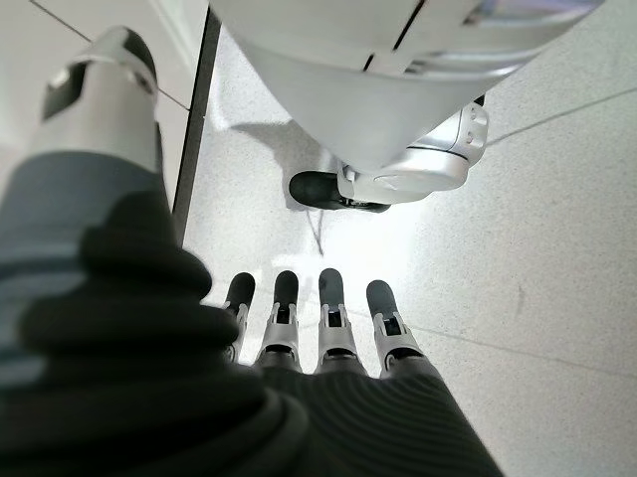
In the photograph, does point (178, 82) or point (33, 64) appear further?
point (178, 82)

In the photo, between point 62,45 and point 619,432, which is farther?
point 619,432

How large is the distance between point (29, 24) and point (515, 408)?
859 millimetres

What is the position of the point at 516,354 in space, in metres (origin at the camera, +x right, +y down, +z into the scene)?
(0.404, 0.243, 0.594)

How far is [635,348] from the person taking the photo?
57.6 centimetres

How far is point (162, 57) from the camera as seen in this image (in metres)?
0.428

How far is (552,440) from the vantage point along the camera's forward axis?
58.0 centimetres

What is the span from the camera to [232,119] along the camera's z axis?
21.89 inches

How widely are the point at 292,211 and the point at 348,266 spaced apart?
165 mm

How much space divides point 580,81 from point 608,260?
335 mm

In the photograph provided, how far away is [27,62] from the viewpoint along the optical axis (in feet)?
0.874

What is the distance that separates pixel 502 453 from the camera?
587mm

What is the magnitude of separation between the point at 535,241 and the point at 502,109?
10.12 inches

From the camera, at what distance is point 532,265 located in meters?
0.597

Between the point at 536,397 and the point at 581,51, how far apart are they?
64.7 cm

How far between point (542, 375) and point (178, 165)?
747 millimetres

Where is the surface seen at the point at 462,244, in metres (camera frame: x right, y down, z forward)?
(0.315, 0.042, 0.606)

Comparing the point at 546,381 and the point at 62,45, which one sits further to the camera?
the point at 546,381

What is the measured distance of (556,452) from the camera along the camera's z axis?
0.578m

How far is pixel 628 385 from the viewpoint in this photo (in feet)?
1.884

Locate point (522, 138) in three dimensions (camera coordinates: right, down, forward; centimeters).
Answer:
(42.6, -16.0, 60.7)
